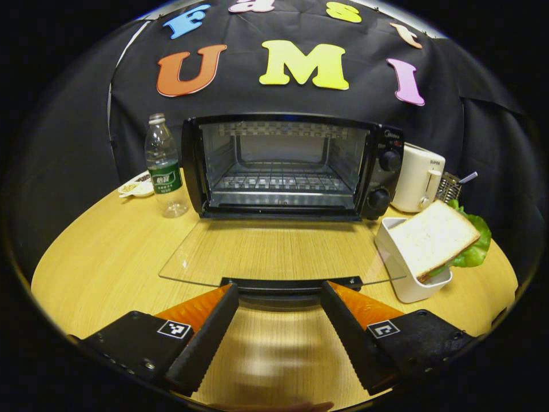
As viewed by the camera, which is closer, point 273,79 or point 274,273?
point 274,273

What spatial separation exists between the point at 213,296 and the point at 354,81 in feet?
2.509

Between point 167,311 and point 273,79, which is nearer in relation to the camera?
point 167,311

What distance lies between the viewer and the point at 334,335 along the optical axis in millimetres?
133

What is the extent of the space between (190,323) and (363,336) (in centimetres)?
9.3

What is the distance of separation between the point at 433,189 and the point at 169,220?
535 mm

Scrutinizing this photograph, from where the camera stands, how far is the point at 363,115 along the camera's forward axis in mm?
525

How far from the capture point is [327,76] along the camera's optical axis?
0.472 m

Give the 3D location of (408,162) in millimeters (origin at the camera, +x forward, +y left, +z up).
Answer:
(274, -254, 97)

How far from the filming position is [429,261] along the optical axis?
0.158m

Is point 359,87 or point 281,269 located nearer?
point 281,269

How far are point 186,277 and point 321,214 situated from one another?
22.4cm

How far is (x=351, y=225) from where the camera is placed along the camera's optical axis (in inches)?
11.68

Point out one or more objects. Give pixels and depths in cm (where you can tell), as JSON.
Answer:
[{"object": "sandwich", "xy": [436, 240], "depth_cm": 16.8}, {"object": "table", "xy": [107, 257]}, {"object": "water bottle", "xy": [163, 166]}, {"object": "toaster", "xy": [418, 177], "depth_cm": 27.0}, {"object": "white holder", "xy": [404, 274], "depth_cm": 15.6}, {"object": "electric oven", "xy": [289, 166]}]

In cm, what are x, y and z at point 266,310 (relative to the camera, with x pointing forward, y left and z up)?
(16.7, 1.0, -12.7)

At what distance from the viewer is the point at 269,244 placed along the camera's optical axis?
0.852 feet

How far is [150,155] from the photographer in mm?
246

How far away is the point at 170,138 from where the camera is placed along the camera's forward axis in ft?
0.860
